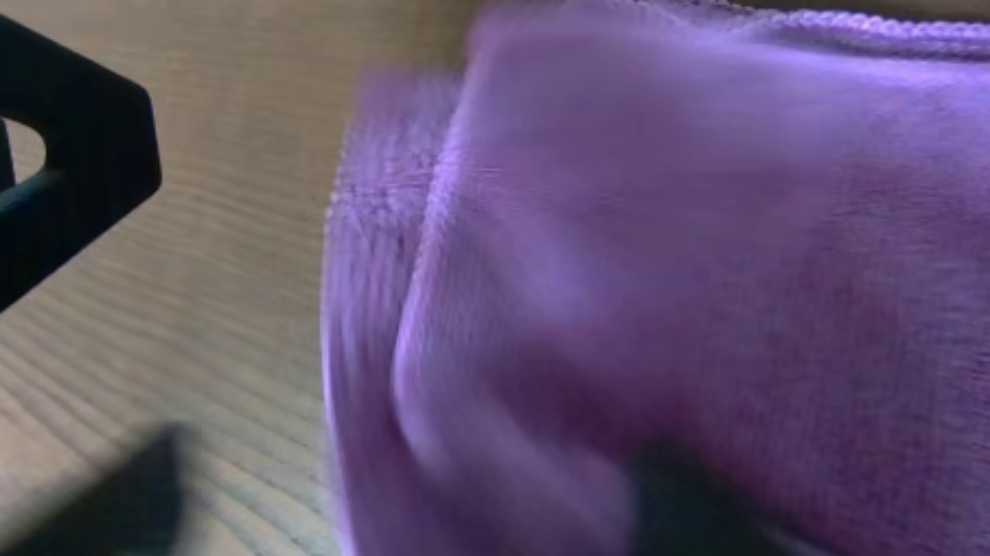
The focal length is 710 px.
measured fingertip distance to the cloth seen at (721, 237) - 9.2 cm.
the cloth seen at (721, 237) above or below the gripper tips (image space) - Above.
